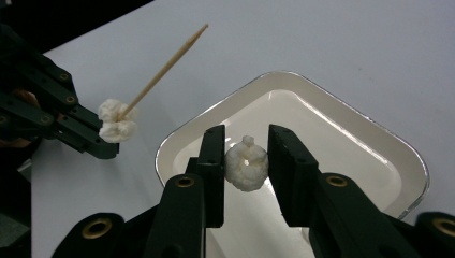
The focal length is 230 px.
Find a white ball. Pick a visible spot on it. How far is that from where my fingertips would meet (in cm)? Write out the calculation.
Where the fingertips would meet: at (245, 142), depth ≈ 11.2 cm
White ball: at (246, 168), depth ≈ 8.4 cm
Ahead = object depth − fingertip depth = 8.4 − 11.2 = -2.8 cm
Right of the fingertips ≈ -0.2 cm
Down from the fingertips ≈ 0.8 cm
Distance = √(ahead² + right² + down²) = √((-2.8)² + (-0.2)² + 0.8²) = 2.9 cm
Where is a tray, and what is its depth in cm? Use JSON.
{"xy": [376, 141], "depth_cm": 16.7}
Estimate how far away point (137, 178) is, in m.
0.202
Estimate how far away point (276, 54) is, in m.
0.264
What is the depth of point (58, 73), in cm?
17.2
